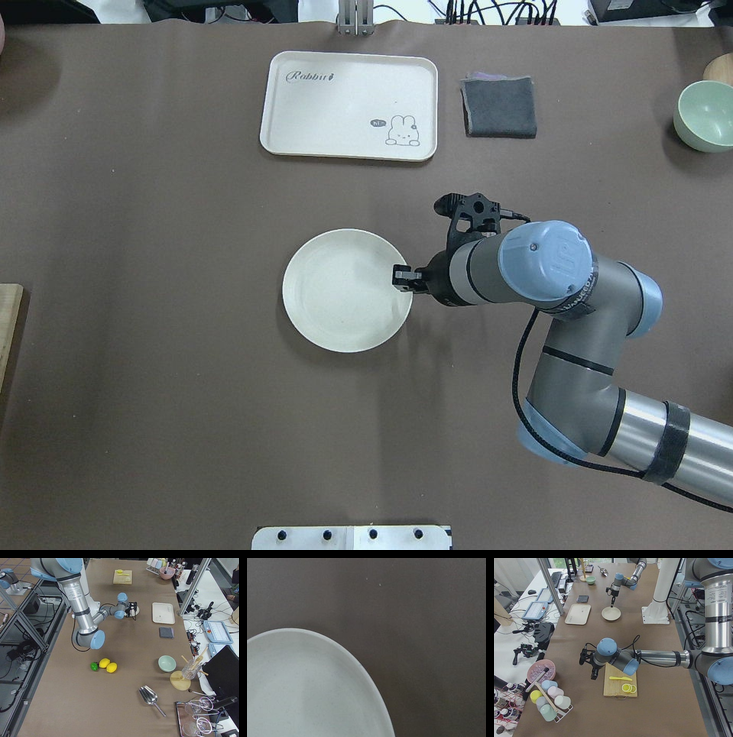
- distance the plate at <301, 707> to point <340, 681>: 5cm
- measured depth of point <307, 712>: 21cm
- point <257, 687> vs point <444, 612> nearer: Point <444, 612>
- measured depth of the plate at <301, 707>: 22cm
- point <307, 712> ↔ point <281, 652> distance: 6cm
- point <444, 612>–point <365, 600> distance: 7cm
